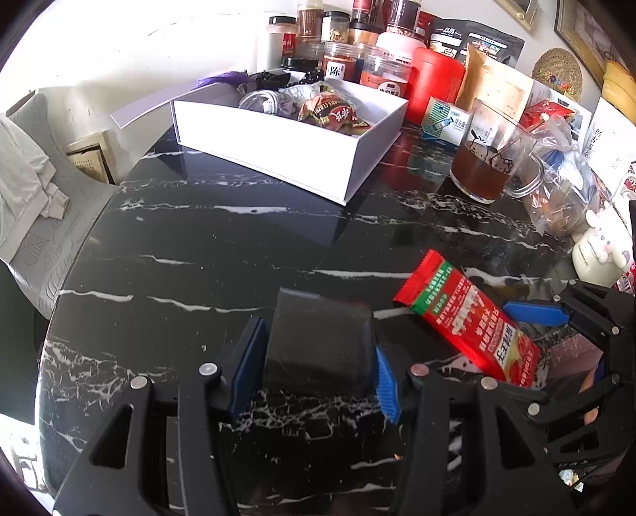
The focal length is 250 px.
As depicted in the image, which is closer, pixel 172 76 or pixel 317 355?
pixel 317 355

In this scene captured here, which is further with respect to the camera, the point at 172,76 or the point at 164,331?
the point at 172,76

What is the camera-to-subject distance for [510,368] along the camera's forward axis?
0.109 metres

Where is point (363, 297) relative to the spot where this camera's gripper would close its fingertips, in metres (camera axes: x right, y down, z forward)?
(0.030, -0.009, 0.019)

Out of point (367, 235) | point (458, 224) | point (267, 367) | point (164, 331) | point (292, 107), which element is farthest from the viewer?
point (292, 107)

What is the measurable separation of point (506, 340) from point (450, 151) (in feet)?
1.042

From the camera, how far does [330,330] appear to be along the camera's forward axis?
0.316 ft

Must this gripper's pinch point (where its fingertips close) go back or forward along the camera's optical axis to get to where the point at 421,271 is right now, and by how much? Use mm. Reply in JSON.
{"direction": "forward", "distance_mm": 23}

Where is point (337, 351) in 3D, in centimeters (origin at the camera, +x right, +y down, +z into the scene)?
(0.9, 3.7, 9.0)

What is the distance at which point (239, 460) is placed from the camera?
8.3cm

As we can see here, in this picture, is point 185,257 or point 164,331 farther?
point 185,257

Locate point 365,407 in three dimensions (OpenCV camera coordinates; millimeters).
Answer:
(26, 79, 108)

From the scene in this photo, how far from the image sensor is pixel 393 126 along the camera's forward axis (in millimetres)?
250

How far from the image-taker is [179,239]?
0.159 m

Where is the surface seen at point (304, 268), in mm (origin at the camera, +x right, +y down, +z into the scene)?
(-6, 8, 158)

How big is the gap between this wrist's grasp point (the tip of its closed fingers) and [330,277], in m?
0.034

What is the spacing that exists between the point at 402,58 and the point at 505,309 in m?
0.463

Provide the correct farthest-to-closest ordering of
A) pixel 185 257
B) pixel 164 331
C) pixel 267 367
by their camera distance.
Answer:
1. pixel 185 257
2. pixel 164 331
3. pixel 267 367

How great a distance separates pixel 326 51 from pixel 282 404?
49.4 cm

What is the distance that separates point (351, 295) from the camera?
149mm

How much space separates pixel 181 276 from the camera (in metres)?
0.142

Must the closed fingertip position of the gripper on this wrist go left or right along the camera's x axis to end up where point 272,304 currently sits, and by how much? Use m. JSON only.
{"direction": "left", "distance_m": 0.024}

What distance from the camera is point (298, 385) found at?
8.4cm

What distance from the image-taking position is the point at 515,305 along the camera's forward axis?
13.4cm

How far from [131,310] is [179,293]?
37mm

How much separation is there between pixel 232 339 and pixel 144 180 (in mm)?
196

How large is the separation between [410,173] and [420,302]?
6.85 inches
